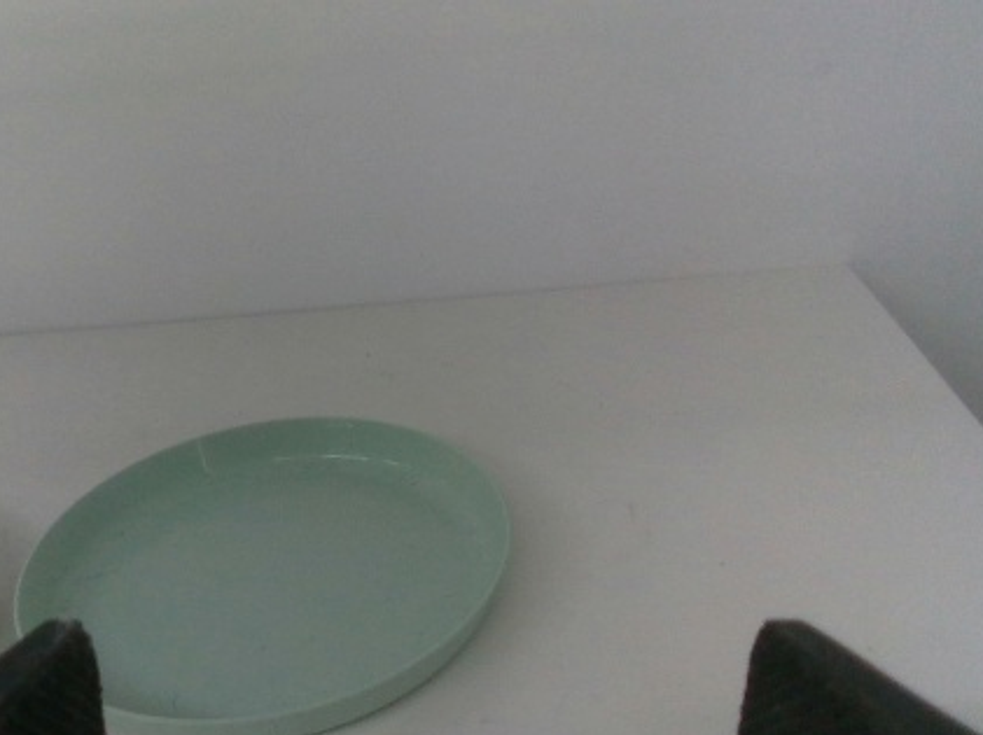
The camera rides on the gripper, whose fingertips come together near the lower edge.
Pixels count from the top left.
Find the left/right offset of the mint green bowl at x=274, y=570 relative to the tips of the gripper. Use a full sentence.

The left-right offset of the mint green bowl with respect to the end effector is 4.1 cm left.

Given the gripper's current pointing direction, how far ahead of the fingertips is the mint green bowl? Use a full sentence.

Ignoring sideways offset, the mint green bowl is ahead of the fingertips along the approach axis by 26.3 cm.

